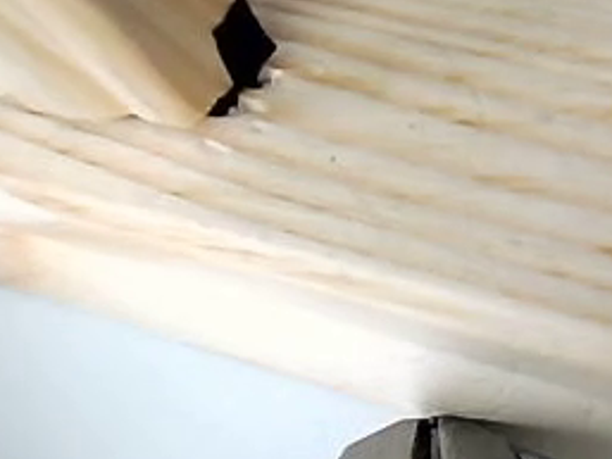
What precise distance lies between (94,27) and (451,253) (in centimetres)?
5.3

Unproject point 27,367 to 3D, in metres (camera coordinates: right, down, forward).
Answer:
(-0.048, 0.024, 0.130)

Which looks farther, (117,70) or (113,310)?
(113,310)

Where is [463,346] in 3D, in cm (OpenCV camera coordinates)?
(1.8, 1.3, 8.3)

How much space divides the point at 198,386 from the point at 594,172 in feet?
0.226

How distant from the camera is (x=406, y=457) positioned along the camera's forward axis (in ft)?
0.254

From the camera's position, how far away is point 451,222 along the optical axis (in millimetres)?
85

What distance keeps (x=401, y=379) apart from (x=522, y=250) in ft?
0.083

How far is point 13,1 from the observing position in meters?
0.102

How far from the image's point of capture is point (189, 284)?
0.108 meters

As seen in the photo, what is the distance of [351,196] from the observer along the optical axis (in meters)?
0.093

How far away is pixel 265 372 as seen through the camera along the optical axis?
115 mm

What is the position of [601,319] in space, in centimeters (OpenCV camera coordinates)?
(3.1, 0.9, 7.2)

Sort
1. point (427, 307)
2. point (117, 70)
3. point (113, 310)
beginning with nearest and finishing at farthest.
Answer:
point (427, 307) → point (117, 70) → point (113, 310)

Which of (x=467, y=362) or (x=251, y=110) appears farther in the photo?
(x=251, y=110)

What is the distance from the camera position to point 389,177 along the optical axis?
9.2 cm

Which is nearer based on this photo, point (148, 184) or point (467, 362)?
point (467, 362)

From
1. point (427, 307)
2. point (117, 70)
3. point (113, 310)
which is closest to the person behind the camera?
point (427, 307)

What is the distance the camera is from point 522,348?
7.7 cm

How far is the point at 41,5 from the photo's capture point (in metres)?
0.101

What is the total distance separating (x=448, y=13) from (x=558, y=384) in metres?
0.054

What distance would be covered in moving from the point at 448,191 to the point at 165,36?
0.143 feet
